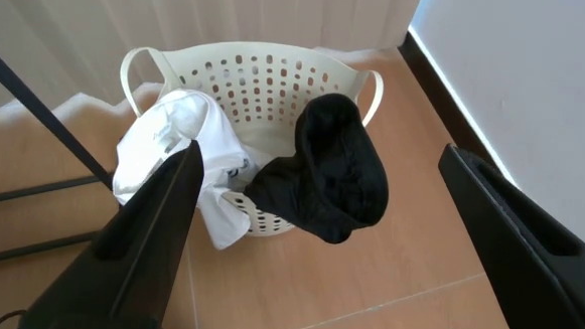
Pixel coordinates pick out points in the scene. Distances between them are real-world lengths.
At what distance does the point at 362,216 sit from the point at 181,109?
14.11 inches

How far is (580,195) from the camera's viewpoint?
26.82 inches

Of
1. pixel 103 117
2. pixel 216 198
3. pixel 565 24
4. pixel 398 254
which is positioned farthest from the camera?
pixel 103 117

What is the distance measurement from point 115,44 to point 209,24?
268 mm

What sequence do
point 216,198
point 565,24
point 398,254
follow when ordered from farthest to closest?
point 398,254
point 565,24
point 216,198

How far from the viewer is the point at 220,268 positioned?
791 millimetres

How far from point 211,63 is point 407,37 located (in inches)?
29.39

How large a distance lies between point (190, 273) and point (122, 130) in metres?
0.50

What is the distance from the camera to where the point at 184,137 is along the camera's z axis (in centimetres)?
56.4

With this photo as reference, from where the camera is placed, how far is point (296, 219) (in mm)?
518

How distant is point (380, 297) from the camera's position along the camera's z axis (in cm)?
77.1

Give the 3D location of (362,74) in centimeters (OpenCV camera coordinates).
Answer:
(13.6, -17.3, 63.0)

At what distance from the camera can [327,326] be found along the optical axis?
28.87 inches

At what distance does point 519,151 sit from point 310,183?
25.07 inches

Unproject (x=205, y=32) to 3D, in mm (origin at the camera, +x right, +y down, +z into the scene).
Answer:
(-251, -384, 960)

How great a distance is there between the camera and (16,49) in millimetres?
847

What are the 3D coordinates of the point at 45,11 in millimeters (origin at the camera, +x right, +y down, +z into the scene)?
(-576, -358, 774)

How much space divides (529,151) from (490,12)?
35.8cm

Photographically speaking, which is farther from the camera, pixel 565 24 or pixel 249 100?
pixel 249 100

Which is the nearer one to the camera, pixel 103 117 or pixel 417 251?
pixel 417 251

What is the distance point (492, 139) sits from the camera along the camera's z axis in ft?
2.89

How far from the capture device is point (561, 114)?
684 millimetres

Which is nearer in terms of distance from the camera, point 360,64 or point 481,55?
point 481,55
